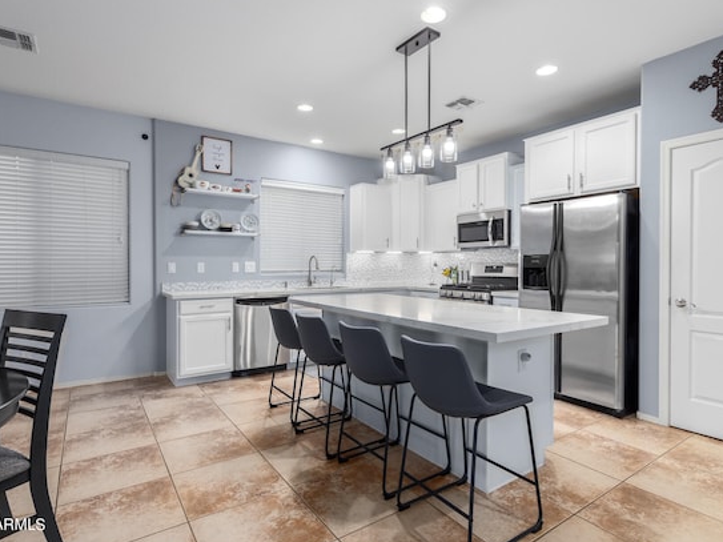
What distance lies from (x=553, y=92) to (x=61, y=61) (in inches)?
157

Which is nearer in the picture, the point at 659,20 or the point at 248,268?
the point at 659,20

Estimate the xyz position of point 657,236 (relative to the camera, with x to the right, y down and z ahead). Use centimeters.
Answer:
(222, -26, 319)

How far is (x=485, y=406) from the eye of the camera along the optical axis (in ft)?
5.81

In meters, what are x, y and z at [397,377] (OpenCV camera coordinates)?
(0.19, 0.55, 2.26)

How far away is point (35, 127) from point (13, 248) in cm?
114

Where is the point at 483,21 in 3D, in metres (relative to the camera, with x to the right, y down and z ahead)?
(0.78, -1.57, 2.71)

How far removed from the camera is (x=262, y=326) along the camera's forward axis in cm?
473

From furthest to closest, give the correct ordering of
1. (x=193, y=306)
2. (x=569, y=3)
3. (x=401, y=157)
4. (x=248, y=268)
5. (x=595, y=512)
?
(x=248, y=268) > (x=193, y=306) > (x=401, y=157) > (x=569, y=3) > (x=595, y=512)

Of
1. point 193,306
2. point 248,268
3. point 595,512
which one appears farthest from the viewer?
point 248,268

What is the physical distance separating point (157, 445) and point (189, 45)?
273 cm

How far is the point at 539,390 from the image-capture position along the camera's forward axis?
2.43 metres

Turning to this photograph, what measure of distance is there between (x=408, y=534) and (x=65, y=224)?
168 inches

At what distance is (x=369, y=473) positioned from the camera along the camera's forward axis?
250cm

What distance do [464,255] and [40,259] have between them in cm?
468

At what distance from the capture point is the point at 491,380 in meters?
2.20

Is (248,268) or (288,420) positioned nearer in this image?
(288,420)

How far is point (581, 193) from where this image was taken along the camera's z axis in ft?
12.3

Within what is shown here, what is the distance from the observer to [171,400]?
155 inches

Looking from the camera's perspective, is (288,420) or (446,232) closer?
(288,420)

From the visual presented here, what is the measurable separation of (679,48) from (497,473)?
3118 millimetres

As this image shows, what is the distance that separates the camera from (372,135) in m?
5.16

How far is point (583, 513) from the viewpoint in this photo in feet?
6.79
